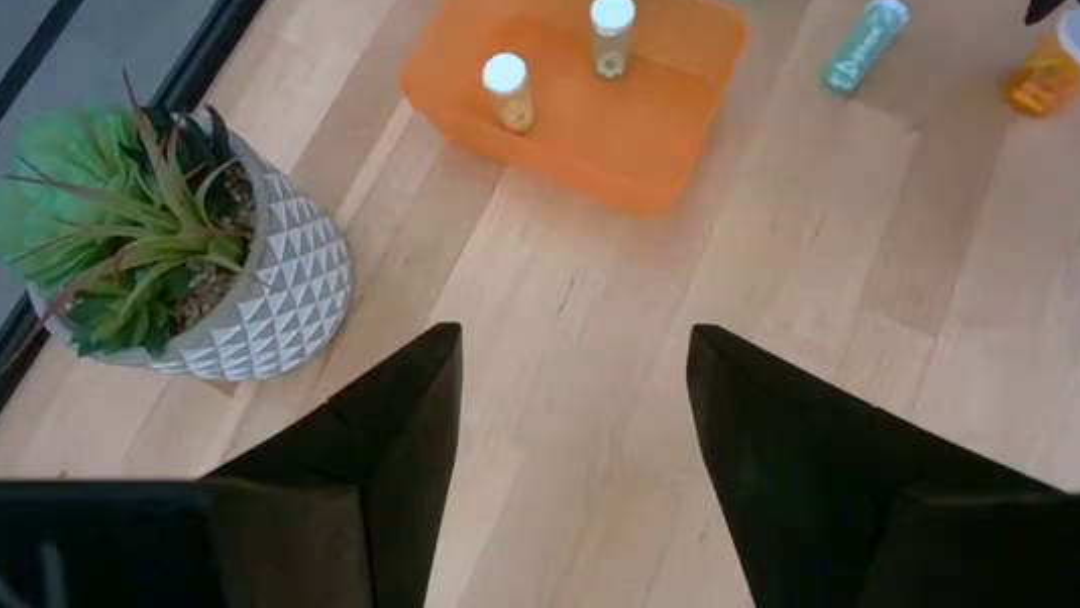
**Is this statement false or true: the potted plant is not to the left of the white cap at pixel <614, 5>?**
false

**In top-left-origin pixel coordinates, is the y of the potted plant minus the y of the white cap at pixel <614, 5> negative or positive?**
positive

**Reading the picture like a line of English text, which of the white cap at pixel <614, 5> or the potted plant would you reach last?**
the white cap

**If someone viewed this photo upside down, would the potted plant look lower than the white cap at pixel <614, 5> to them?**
no

